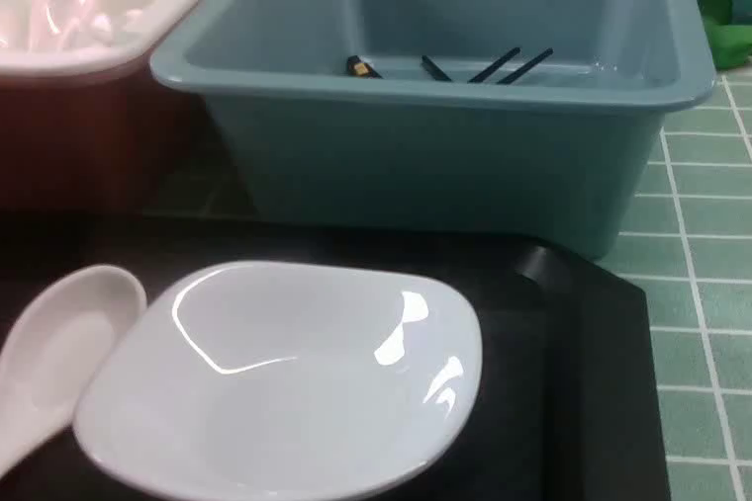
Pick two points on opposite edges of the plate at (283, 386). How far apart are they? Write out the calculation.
True size ~ 12.7 cm
Edge pixels: (99, 371), (473, 405)
Size in the image = sqrt((473 - 99)**2 + (405 - 371)**2) = 376 px
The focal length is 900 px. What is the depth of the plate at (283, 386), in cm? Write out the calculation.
Depth = focal length * true size / size in the image = 900 * 12.7 / 376 = 30.4 cm
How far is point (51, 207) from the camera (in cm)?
41.6
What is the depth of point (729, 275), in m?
0.421
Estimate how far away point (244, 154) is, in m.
0.389
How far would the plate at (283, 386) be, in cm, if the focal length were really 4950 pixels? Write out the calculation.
Depth = focal length * true size / size in the image = 4950 * 12.7 / 376 = 167.2 cm
